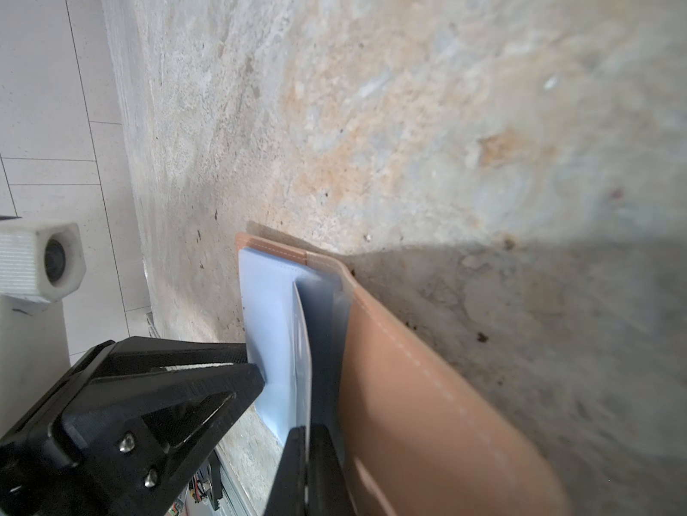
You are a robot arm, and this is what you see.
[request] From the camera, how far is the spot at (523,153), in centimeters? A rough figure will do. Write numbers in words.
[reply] seven centimetres
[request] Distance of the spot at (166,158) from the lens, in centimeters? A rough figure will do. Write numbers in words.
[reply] twenty-eight centimetres
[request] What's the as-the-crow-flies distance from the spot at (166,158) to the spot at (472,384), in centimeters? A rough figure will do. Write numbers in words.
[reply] thirty-two centimetres
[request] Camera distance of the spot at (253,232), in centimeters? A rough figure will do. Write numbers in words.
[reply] sixteen centimetres
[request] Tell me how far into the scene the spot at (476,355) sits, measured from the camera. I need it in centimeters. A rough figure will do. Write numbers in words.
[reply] eight centimetres
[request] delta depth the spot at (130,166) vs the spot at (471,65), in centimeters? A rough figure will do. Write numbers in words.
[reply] thirty-nine centimetres
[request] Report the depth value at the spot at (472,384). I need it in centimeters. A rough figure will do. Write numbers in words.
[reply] eight centimetres
